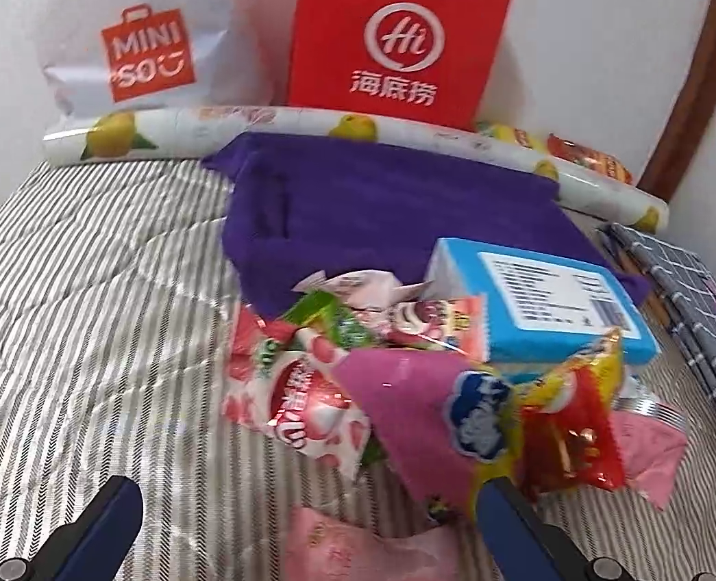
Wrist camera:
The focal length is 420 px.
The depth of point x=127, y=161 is thirty-nine centimetres.
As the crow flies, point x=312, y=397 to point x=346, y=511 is six centimetres.
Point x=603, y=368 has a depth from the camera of eighteen centimetres.
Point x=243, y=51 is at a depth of thirty-eight centimetres.
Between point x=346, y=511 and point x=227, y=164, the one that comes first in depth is point x=346, y=511.
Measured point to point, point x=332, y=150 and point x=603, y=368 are thirty-two centimetres apart.
